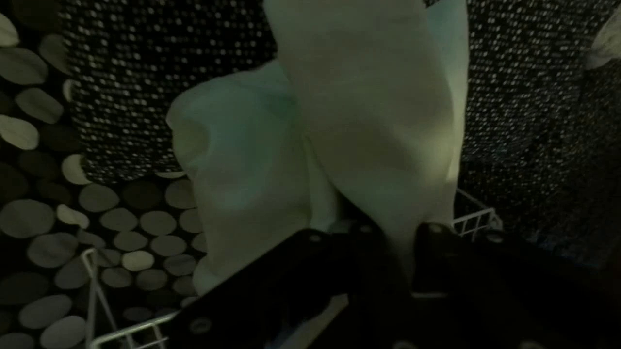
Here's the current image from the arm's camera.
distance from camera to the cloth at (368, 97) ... 13.8 cm
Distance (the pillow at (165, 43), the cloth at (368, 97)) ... 21.1 cm
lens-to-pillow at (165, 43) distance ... 28.1 cm
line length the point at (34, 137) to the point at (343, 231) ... 40.1 cm
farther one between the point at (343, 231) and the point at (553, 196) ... the point at (553, 196)
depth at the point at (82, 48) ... 29.2 cm
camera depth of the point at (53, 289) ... 48.1 cm
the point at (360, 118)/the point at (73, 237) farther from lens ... the point at (73, 237)
